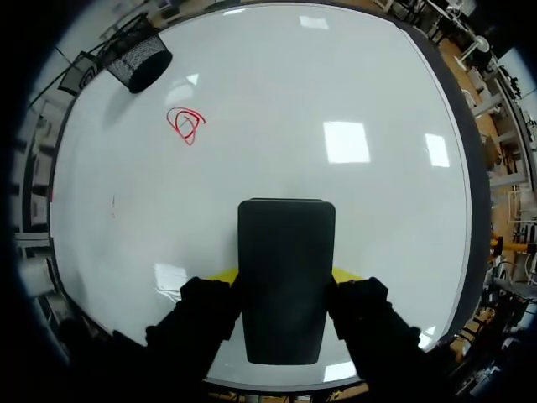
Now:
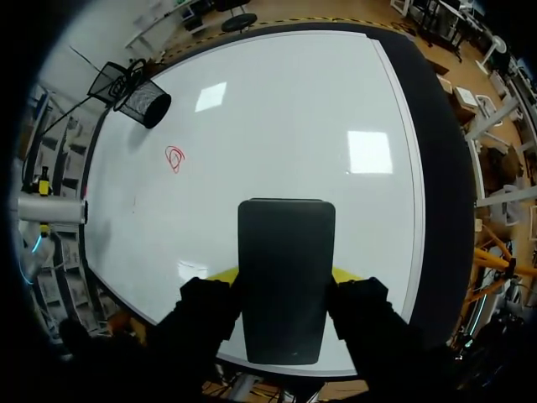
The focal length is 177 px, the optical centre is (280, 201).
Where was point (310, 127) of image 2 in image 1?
[382, 97]
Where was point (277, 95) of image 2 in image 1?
[334, 58]
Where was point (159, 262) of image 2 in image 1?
[169, 291]
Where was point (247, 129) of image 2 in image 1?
[308, 87]
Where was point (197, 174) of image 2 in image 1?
[233, 142]
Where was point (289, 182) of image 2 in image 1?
[377, 155]
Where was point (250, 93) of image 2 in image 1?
[299, 50]
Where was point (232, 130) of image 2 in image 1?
[285, 85]
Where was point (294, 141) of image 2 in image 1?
[371, 109]
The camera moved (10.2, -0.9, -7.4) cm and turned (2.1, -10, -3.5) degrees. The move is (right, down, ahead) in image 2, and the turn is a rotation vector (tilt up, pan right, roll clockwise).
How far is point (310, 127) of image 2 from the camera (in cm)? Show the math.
In image 1: (382, 97)
Lens distortion: too large to triangulate
Depth by eye ~ 19.8 cm
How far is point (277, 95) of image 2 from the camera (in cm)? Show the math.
In image 1: (334, 58)
Lens distortion: too large to triangulate
Depth by eye ~ 21.2 cm
